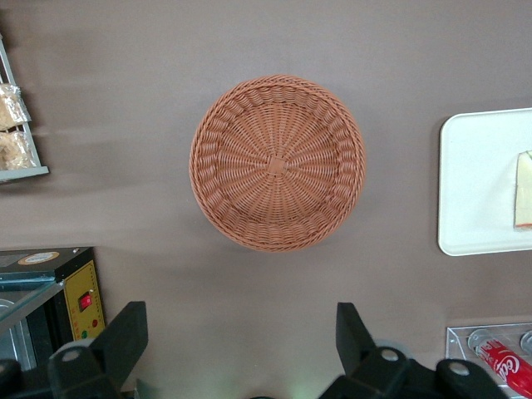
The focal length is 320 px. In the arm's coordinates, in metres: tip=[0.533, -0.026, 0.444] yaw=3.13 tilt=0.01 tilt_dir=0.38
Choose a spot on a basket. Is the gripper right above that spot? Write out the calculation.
Basket: pixel (277, 164)
Where the gripper would land: (263, 192)
Error right in the image: about 0.026 m
Error up in the image: about 0.050 m
Image right, in the arm's axes = (cos(yaw), sin(yaw)) = (cos(3.13), sin(3.13)) = (-1.000, 0.012)
Image up, in the arm's axes = (-sin(yaw), cos(yaw)) = (-0.012, -1.000)
Move = error right * image right + error up * image up = 0.026 * (-1.000, 0.012) + 0.050 * (-0.012, -1.000) = (-0.027, -0.050) m
Target = tip + move = (0.533, -0.026) + (-0.027, -0.050) = (0.506, -0.076) m
Length of the move = sqrt((-0.027)^2 + (-0.050)^2) = 0.057 m
Lined up (within 0.02 m)? 0.057 >= 0.02, so no
